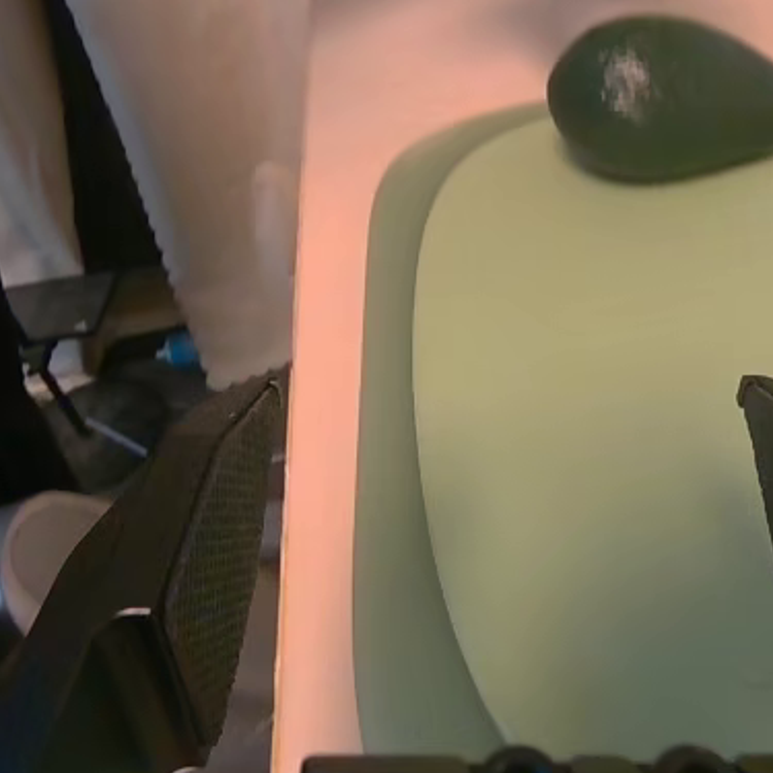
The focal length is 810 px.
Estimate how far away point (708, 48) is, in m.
0.28
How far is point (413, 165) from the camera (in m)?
0.34
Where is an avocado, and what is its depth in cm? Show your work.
Position in the image: (656, 99)
Opposite edges: (679, 19), (679, 178)
Size in pixels = 178 - 19 = 159 px
Physical size: about 5.5 cm
Distance = focal length * physical size / size in pixels = 810 * 5.5 / 159 = 28.0 cm
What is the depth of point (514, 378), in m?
0.24
